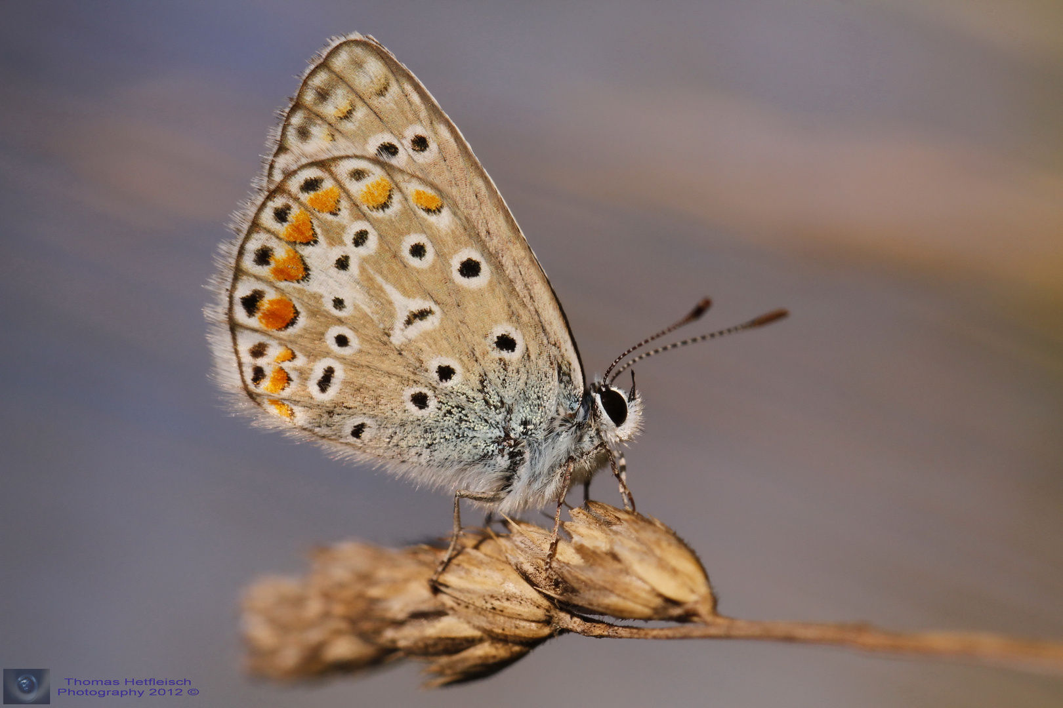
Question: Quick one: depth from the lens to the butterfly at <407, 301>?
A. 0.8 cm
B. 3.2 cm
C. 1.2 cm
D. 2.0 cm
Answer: B

